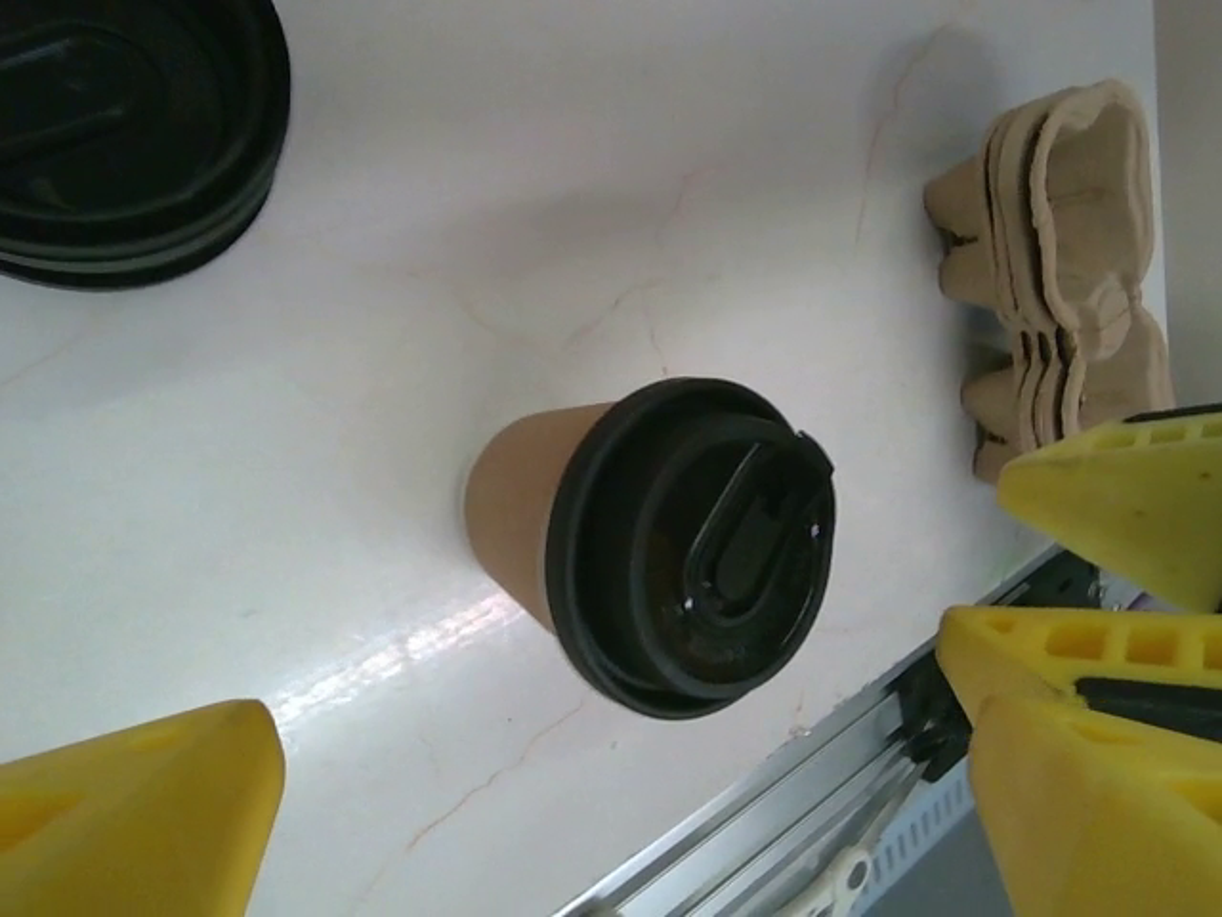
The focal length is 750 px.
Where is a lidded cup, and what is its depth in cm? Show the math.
Position in the image: (688, 545)
Edges: (550, 632), (784, 419)
Size in pixels = √((784 - 550)² + (632 - 419)²) = 316 px
Real size ≈ 7.9 cm
Distance from the camera = focal length × real size / size in pixels = 750 × 7.9 / 316 = 18.8 cm
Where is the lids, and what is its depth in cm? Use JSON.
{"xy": [134, 134], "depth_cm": 16.5}
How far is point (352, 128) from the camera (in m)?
0.229
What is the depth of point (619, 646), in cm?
17.5
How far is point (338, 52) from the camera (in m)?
0.224
